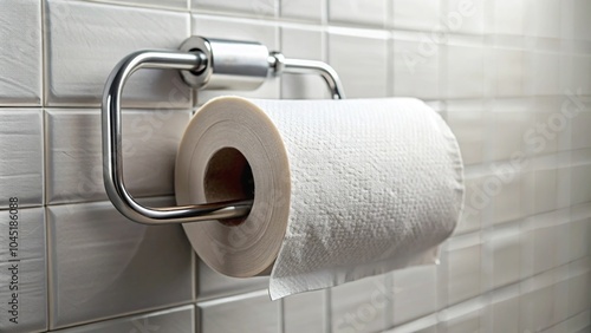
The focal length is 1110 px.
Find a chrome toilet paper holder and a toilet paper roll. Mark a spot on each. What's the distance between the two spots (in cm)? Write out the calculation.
Chrome toilet paper holder: pixel (194, 74), depth ≈ 61.9 cm
Toilet paper roll: pixel (319, 187), depth ≈ 57.5 cm
Offset in the image plane ≈ 9.3 cm
Depth offset = 61.9 - 57.5 = 4.4 cm
Straight-line distance = sqrt(offset in the image plane^2 + depth offset^2) = sqrt(9.3^2 + 4.4^2) = 10.3 cm
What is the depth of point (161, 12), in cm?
61.2
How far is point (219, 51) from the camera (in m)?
0.608
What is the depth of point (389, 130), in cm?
62.6
